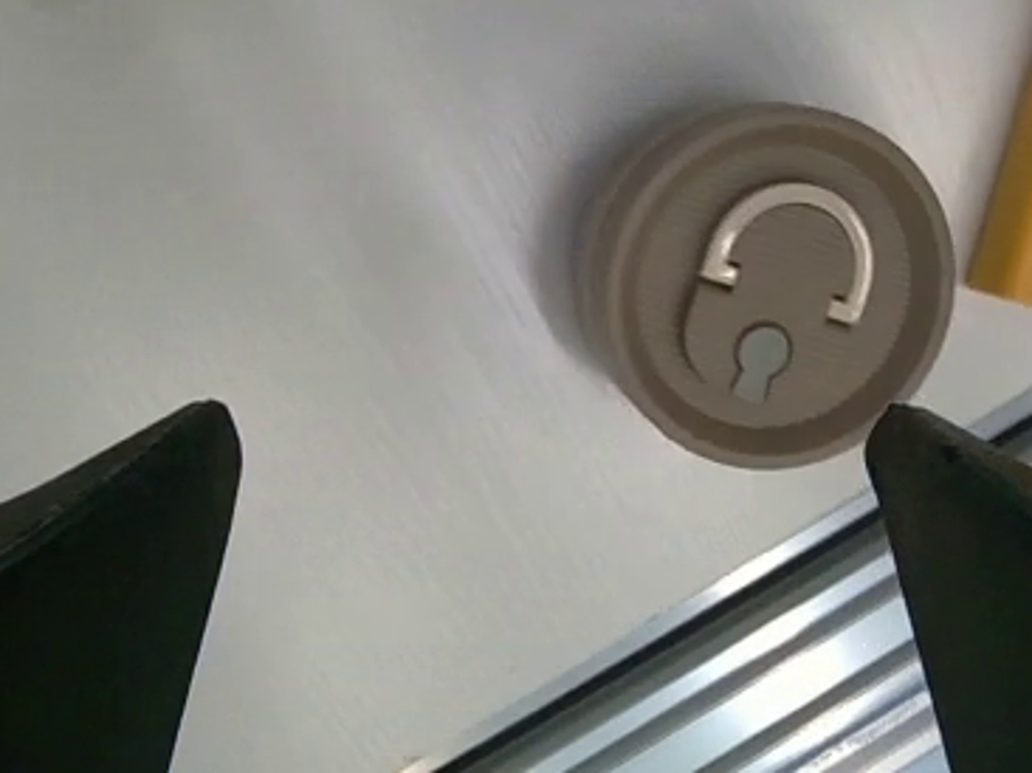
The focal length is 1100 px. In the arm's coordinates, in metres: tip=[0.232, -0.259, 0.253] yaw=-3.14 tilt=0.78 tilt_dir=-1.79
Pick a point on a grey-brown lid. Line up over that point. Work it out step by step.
Grey-brown lid: at (771, 232)
Where the gripper would land: (424, 271)
Error right in the picture ≈ 0.102 m
Error up in the picture ≈ 0.017 m
Picture right, in the arm's axes = (cos(yaw), sin(yaw)) = (cos(-3.14), sin(-3.14)) = (-1.000, -0.002)
Picture up, in the arm's axes = (-sin(yaw), cos(yaw)) = (0.002, -1.000)
Move = error right × picture right + error up × picture up = 0.102 × (-1.000, -0.002) + 0.017 × (0.002, -1.000) = (-0.102, -0.017) m
Goal = tip + move = (0.232, -0.259) + (-0.102, -0.017) = (0.130, -0.276) m
Length of the move = √((-0.102)² + (-0.017)²) = 0.103 m
Lined up before moving (within 0.02 m)? 0.103 ≥ 0.02, so no
